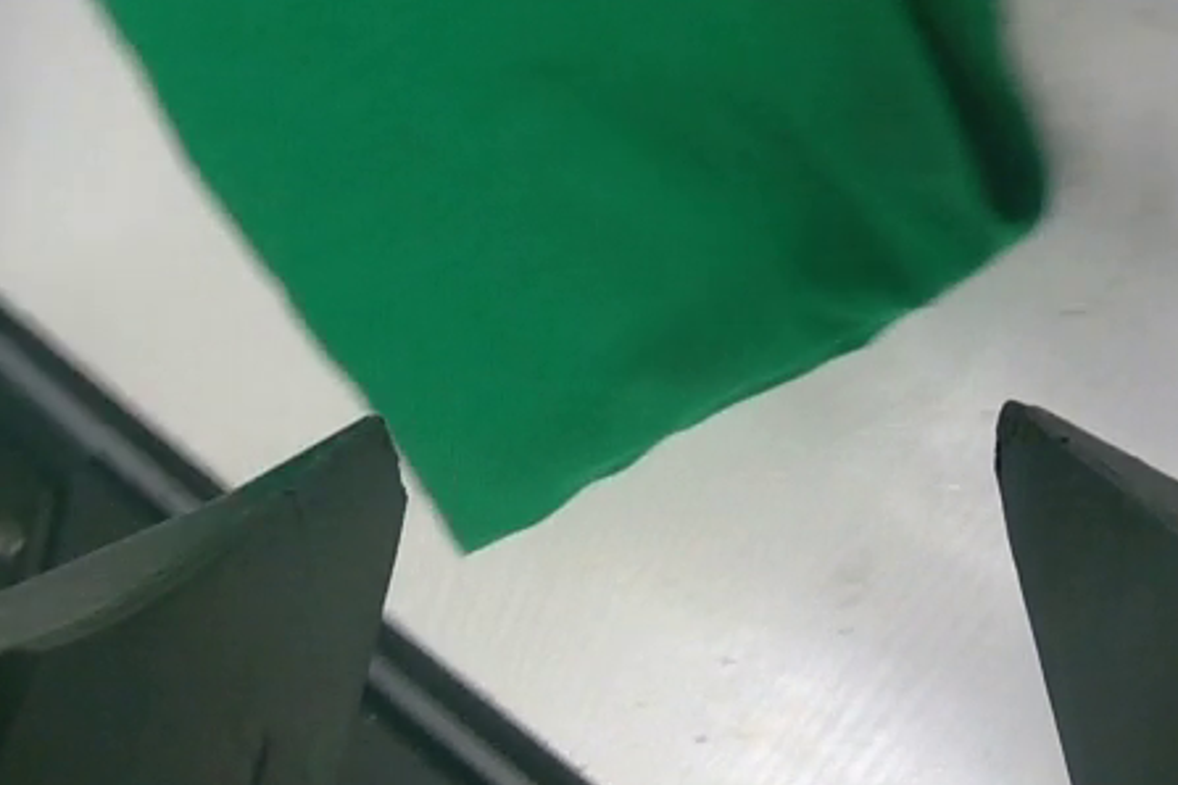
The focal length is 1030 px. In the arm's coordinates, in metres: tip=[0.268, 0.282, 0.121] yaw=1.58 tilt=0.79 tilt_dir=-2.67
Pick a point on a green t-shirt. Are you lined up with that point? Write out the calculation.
Green t-shirt: pixel (549, 114)
Spot straight below the gripper: (894, 302)
Offset right in the picture ≈ -0.096 m
Offset up in the picture ≈ 0.045 m
Picture right, in the arm's axes = (cos(yaw), sin(yaw)) = (cos(1.58), sin(1.58)) = (-0.009, 1.000)
Picture up, in the arm's axes = (-sin(yaw), cos(yaw)) = (-1.000, -0.009)
Move = offset right × picture right + offset up × picture up = -0.096 × (-0.009, 1.000) + 0.045 × (-1.000, -0.009) = (-0.044, -0.096) m
New position = tip + move = (0.268, 0.282) + (-0.044, -0.096) = (0.224, 0.186) m
Length of the move = √((-0.044)² + (-0.096)²) = 0.106 m
Lined up (within 0.02 m)? 0.106 ≥ 0.02, so no
